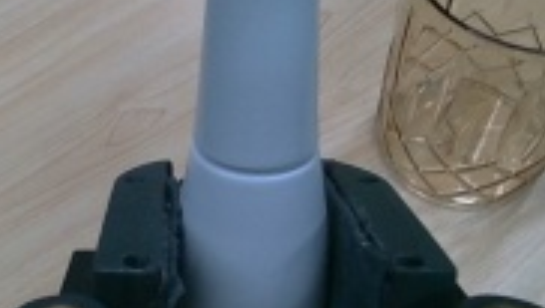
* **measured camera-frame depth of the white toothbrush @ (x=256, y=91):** 84 millimeters
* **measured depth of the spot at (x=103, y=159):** 288 millimeters
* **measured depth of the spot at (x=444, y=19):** 200 millimeters
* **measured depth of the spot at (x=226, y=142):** 87 millimeters
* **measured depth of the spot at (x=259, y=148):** 86 millimeters
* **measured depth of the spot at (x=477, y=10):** 279 millimeters
